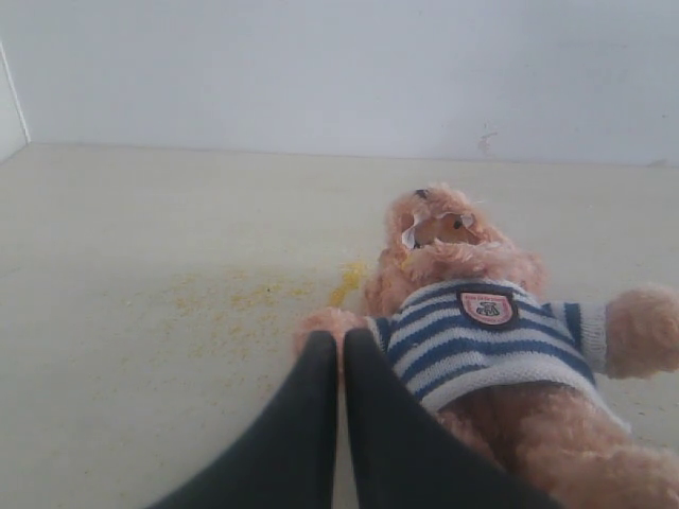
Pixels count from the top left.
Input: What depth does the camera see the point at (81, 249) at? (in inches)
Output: 18.7 inches.
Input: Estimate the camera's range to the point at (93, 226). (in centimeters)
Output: 50.8 centimeters.
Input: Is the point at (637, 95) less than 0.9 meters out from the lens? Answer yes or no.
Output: Yes.
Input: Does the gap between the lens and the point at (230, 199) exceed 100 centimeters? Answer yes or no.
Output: No.
